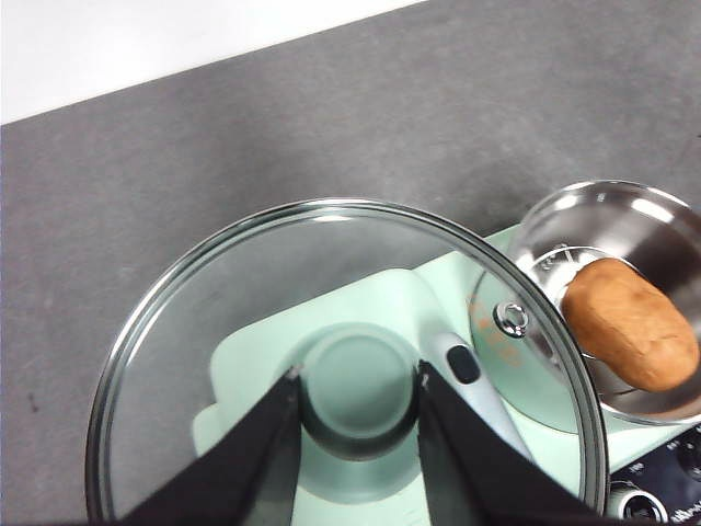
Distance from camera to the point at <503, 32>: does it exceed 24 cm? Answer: Yes
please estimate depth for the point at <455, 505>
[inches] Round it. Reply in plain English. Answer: Looking through the camera, the point at <455, 505> is about 3 in away.
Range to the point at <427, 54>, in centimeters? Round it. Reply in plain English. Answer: From where the picture was taken, the point at <427, 54> is about 55 cm away.
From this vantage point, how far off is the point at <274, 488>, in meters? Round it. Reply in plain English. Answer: Seen from the camera, the point at <274, 488> lies at a depth of 0.08 m.
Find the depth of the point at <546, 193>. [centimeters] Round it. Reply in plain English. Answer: Relative to the camera, the point at <546, 193> sits at a depth of 49 cm.
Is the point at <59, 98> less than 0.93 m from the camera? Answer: Yes
